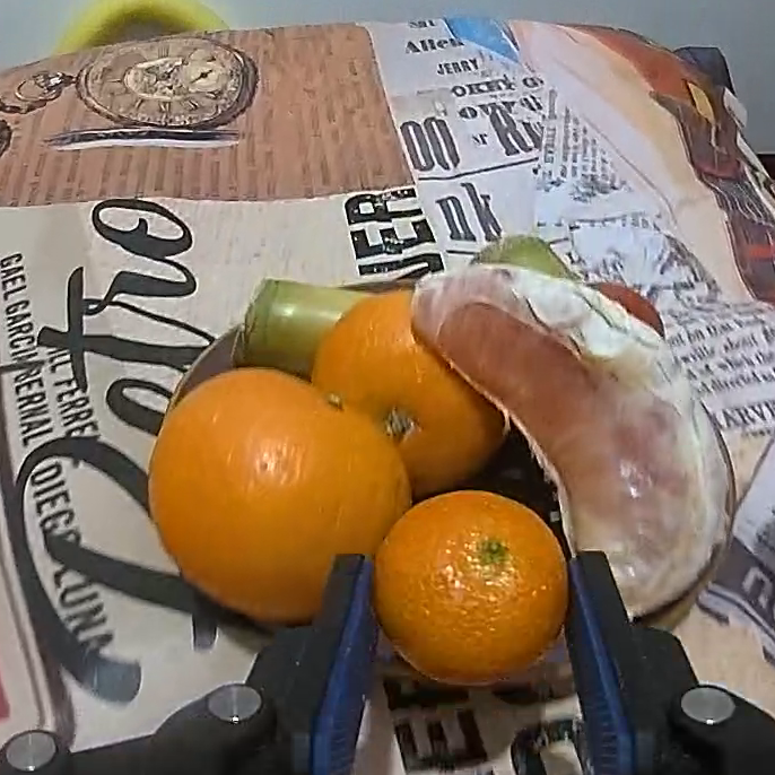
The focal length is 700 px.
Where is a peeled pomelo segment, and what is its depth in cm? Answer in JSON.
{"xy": [589, 384], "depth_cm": 17.5}
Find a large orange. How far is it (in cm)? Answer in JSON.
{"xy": [269, 480], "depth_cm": 14.5}
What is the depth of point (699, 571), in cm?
17.1
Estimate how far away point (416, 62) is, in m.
0.47
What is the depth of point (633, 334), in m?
0.17
